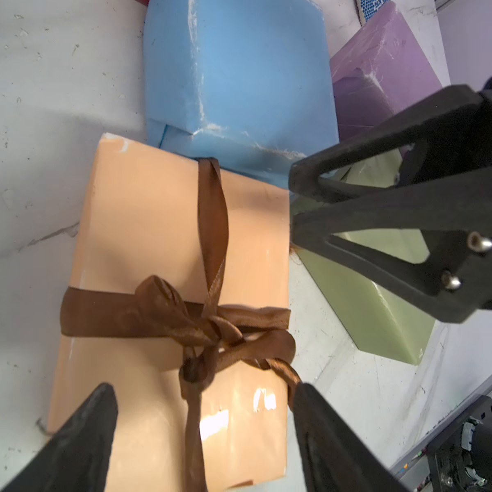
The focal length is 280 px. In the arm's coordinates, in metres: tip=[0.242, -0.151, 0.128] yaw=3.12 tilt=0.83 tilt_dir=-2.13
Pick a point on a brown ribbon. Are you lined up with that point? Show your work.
Brown ribbon: pixel (209, 329)
Going straight down, the gripper lands at: (178, 380)
Offset right in the picture ≈ 0.016 m
Offset up in the picture ≈ 0.019 m
Picture right, in the arm's axes = (cos(yaw), sin(yaw)) = (cos(3.12), sin(3.12)) = (-1.000, 0.022)
Picture up, in the arm's axes = (-sin(yaw), cos(yaw)) = (-0.022, -1.000)
Move = offset right × picture right + offset up × picture up = 0.016 × (-1.000, 0.022) + 0.019 × (-0.022, -1.000) = (-0.016, -0.019) m
Goal = tip + move = (0.242, -0.151) + (-0.016, -0.019) = (0.226, -0.170) m
Length of the move = √((-0.016)² + (-0.019)²) = 0.025 m
Lined up (within 0.02 m)? 0.025 ≥ 0.02, so no
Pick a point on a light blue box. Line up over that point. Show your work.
Light blue box: pixel (239, 94)
Going straight down, the gripper lands at: (178, 380)
Offset right in the picture ≈ 0.037 m
Offset up in the picture ≈ 0.146 m
Picture right, in the arm's axes = (cos(yaw), sin(yaw)) = (cos(3.12), sin(3.12)) = (-1.000, 0.022)
Picture up, in the arm's axes = (-sin(yaw), cos(yaw)) = (-0.022, -1.000)
Move = offset right × picture right + offset up × picture up = 0.037 × (-1.000, 0.022) + 0.146 × (-0.022, -1.000) = (-0.040, -0.145) m
Goal = tip + move = (0.242, -0.151) + (-0.040, -0.145) = (0.202, -0.296) m
Length of the move = √((-0.040)² + (-0.145)²) = 0.150 m
Lined up already (within 0.02 m)? 0.150 ≥ 0.02, so no
